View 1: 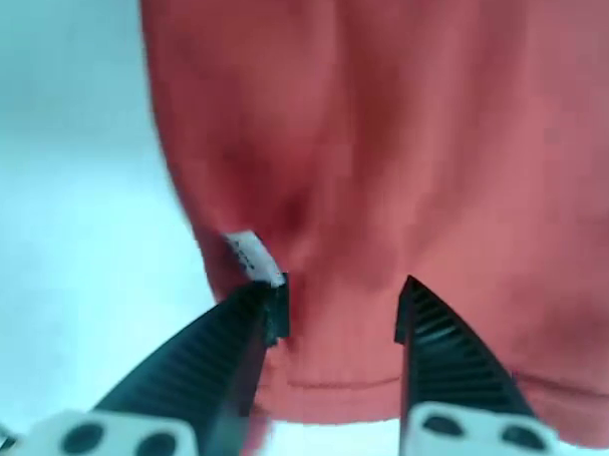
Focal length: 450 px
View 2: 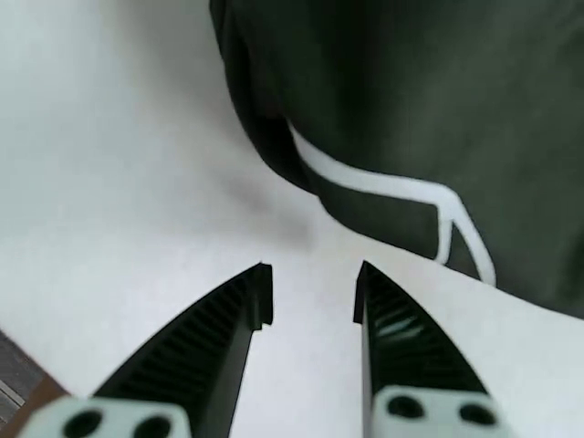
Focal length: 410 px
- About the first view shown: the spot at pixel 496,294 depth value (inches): 6.3
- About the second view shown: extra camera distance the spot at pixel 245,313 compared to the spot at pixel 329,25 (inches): 1.9
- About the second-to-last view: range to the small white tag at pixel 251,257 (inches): 5.3
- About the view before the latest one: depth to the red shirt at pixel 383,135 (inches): 5.2
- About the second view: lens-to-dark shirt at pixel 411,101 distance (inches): 2.6
